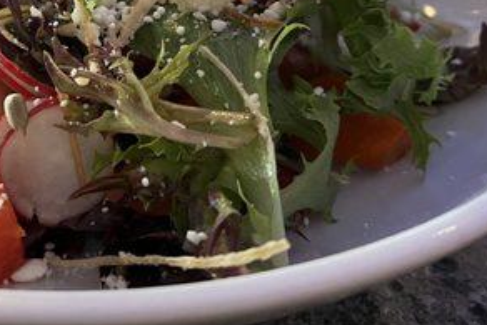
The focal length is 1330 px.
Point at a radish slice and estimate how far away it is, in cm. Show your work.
Location: (49, 167)
Edge pixels: (44, 224), (55, 104)
Size in the image = √((55 − 44)² + (224 − 104)²) = 121 px
Actual size ≈ 3.4 cm
Distance = focal length × actual size ÷ size in the image = 1330 × 3.4 ÷ 121 = 37.4 cm
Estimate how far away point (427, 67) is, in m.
0.394
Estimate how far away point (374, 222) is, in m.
0.367
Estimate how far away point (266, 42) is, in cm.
37.6
